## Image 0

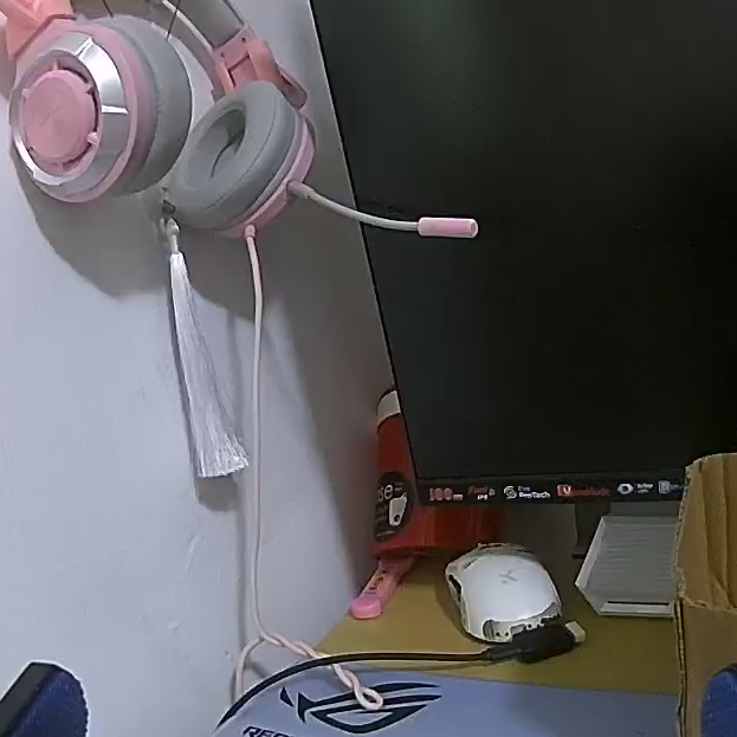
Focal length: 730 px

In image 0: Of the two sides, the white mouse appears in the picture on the right.
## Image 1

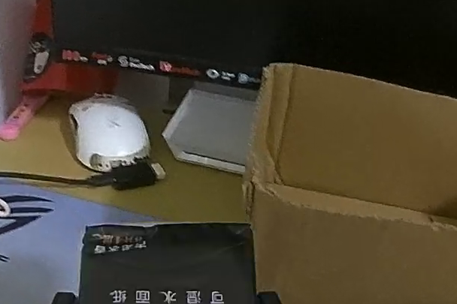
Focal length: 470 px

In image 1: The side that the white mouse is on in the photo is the left.
